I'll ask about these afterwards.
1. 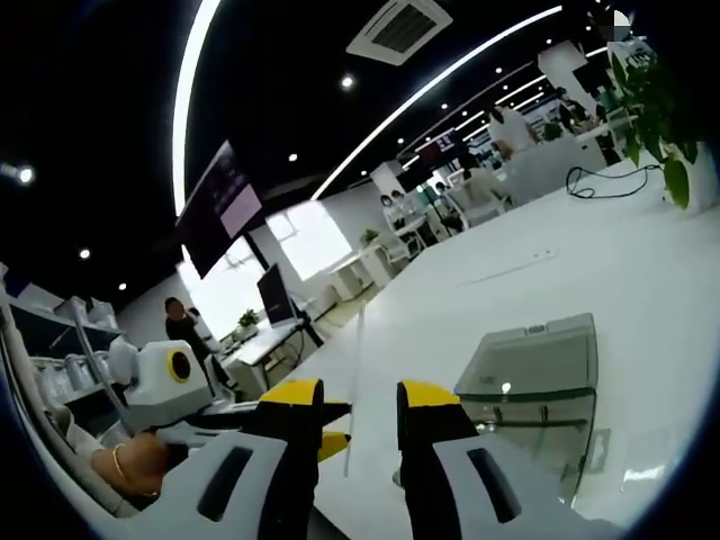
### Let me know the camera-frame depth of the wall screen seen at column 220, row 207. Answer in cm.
82 cm.

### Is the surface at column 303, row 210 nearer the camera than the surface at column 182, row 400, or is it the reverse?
Should be the surface at column 182, row 400.

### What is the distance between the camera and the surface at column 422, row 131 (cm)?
491 cm from the camera.

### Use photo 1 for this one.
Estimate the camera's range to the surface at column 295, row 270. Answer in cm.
Close to 506 cm.

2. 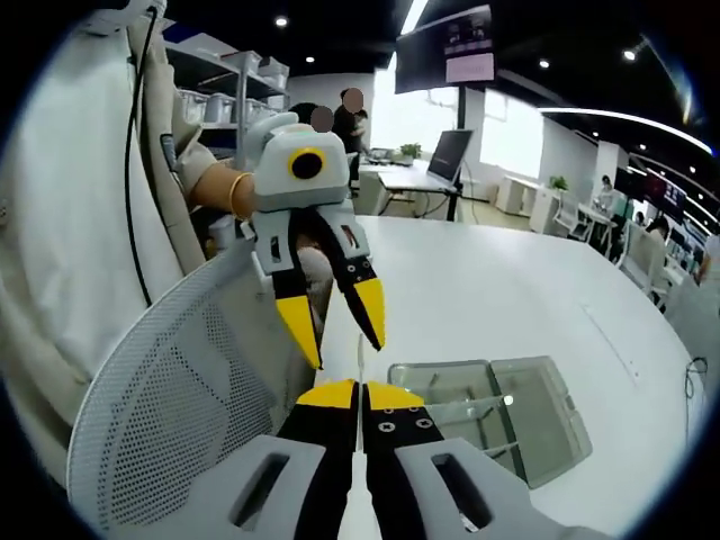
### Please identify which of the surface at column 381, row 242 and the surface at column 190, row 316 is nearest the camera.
The surface at column 190, row 316 is closer to the camera.

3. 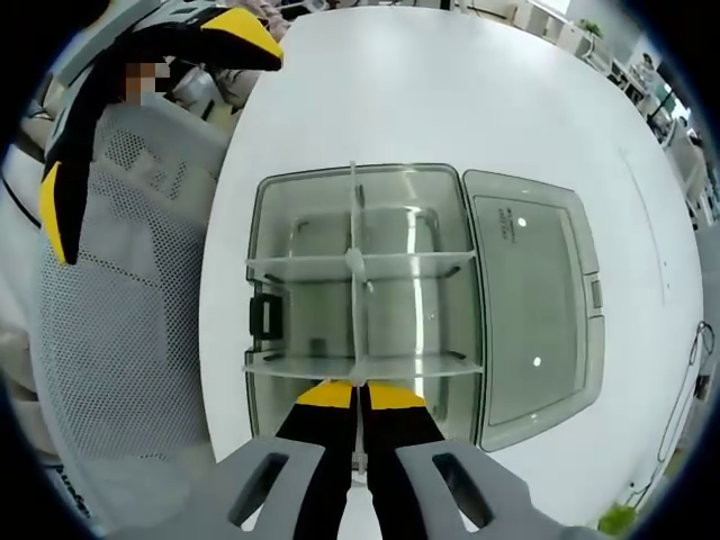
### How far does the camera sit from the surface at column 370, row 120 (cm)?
Approximately 18 cm.

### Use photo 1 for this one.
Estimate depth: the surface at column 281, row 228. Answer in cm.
I'd estimate 519 cm.

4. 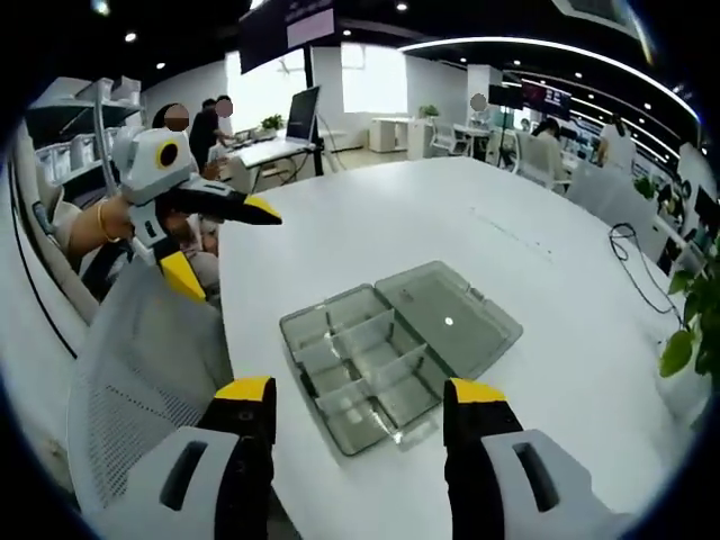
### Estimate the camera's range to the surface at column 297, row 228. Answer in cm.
I'd estimate 49 cm.

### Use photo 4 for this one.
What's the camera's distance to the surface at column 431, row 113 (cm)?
Roughly 325 cm from the viewpoint.

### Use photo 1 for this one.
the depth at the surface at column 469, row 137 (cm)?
Close to 501 cm.

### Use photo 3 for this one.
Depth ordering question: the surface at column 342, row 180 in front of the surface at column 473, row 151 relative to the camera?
Yes

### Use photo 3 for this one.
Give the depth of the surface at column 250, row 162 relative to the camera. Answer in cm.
Roughly 19 cm.

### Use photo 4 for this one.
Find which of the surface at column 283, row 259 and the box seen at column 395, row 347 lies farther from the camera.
The surface at column 283, row 259, by depth.

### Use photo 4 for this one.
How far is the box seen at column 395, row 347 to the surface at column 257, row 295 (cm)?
Just about 22 cm.

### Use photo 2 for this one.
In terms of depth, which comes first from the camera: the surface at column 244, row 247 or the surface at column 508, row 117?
The surface at column 244, row 247.

